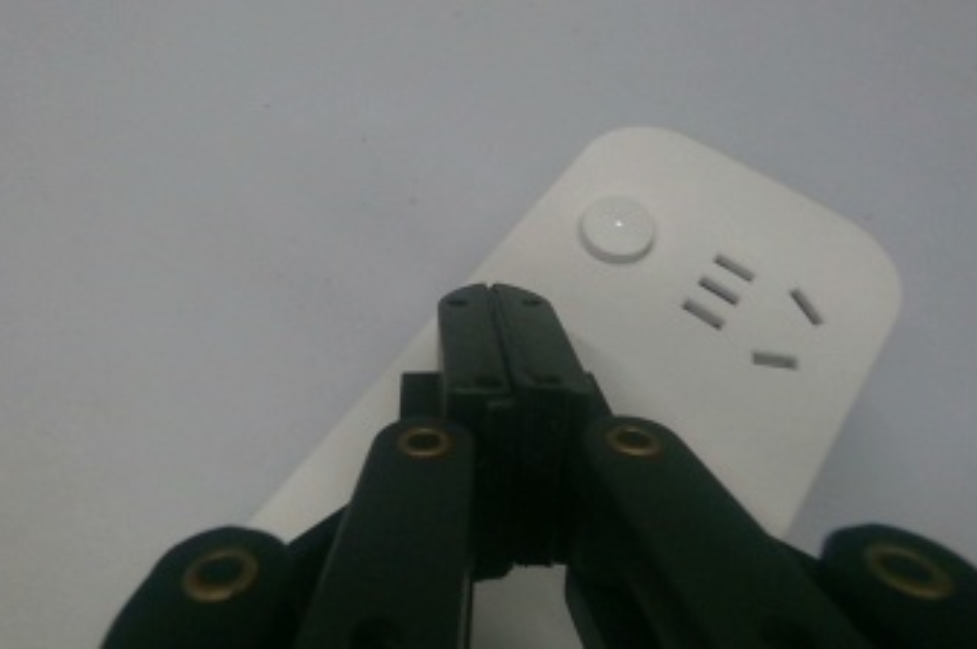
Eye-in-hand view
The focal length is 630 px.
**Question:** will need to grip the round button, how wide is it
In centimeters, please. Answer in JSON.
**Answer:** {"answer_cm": 1.4}

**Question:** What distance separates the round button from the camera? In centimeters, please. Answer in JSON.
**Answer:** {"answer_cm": 12.1}

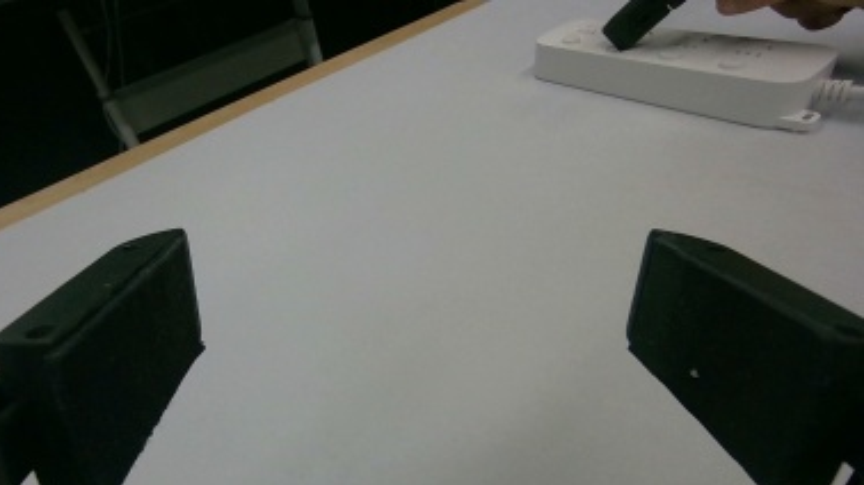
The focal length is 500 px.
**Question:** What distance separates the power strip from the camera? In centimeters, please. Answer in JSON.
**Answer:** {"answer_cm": 31.5}

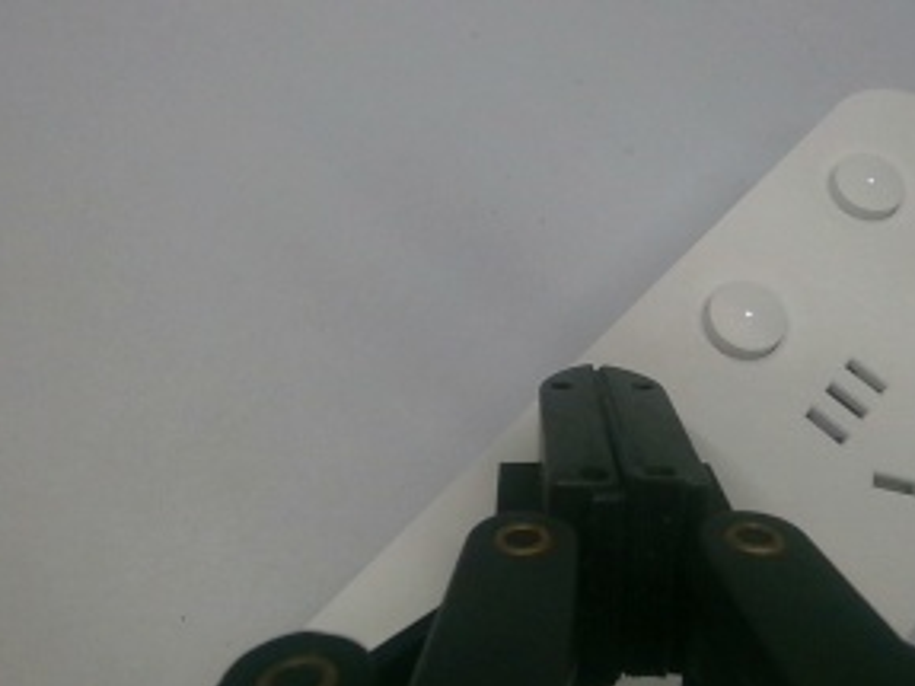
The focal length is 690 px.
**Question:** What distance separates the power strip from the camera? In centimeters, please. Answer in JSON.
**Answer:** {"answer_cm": 12.2}

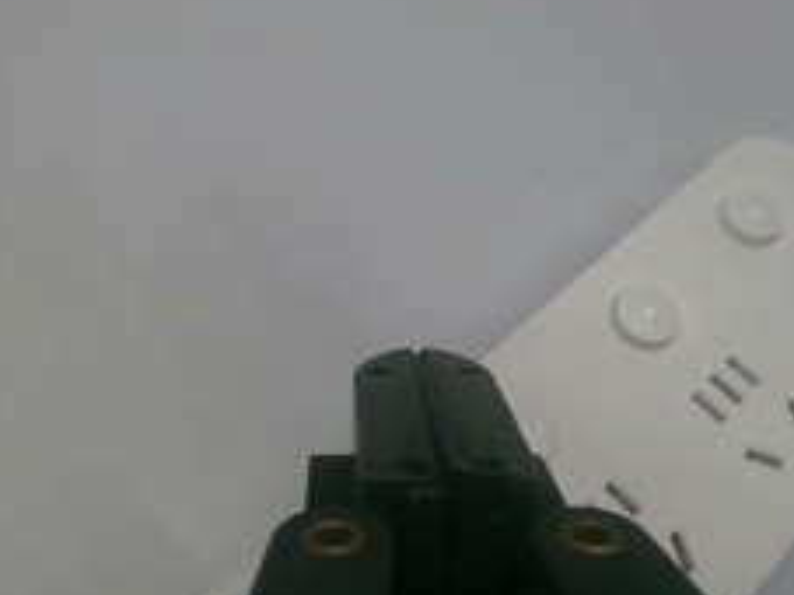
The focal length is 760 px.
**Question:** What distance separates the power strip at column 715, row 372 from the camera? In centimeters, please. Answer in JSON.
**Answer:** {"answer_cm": 15.6}

